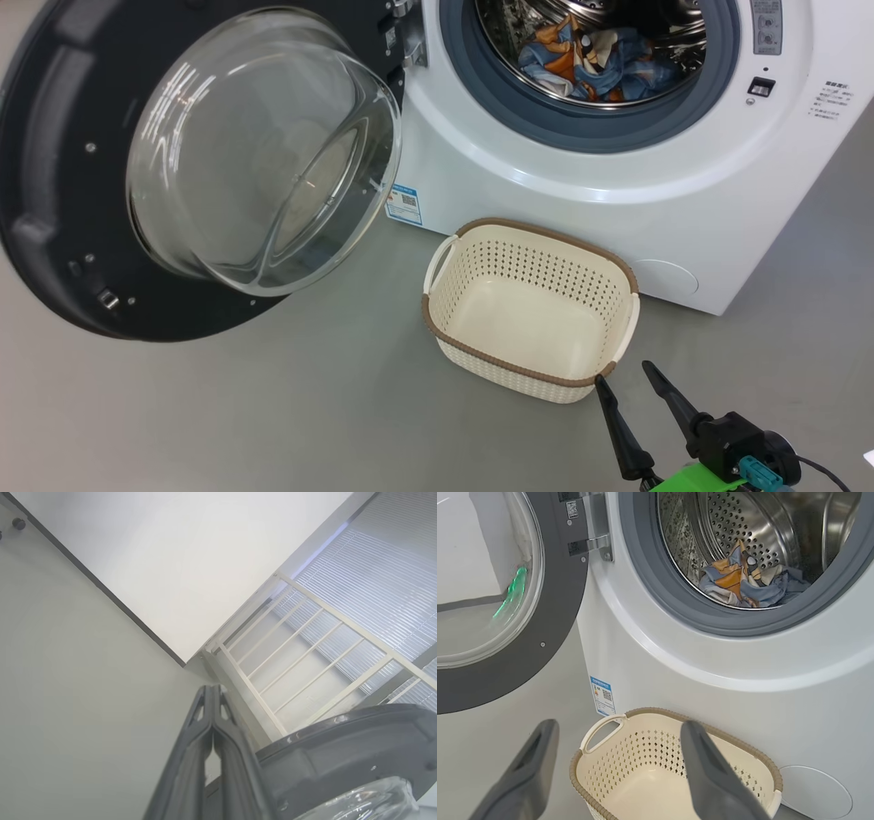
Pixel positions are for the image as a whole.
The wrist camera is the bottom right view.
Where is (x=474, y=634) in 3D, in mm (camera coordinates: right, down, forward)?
(-250, -31, 401)

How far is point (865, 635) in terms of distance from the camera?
14.02 inches

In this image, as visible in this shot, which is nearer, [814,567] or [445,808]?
[445,808]

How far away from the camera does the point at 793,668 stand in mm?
419

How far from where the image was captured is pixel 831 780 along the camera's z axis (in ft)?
1.447

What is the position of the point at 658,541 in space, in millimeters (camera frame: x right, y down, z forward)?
(4, -181, 512)

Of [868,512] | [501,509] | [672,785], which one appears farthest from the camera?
[672,785]

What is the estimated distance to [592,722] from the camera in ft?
2.431

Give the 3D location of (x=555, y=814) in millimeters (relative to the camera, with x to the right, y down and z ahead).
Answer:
(-179, 287, 523)

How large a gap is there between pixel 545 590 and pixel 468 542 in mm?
118

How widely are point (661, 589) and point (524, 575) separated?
20.3cm

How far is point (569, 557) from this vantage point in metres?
0.459

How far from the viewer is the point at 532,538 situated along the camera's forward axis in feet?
1.338

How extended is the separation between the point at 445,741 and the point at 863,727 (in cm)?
82.9

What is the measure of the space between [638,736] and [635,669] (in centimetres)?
12.6

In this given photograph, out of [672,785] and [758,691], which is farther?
[672,785]

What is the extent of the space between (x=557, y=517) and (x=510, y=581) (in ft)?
0.366

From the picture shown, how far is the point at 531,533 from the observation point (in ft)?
1.326

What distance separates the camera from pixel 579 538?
1.512 feet

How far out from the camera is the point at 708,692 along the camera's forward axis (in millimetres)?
499

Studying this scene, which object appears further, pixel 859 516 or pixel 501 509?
pixel 501 509

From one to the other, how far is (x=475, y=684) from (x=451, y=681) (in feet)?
0.109

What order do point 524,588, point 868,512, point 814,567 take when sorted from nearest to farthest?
point 868,512
point 524,588
point 814,567
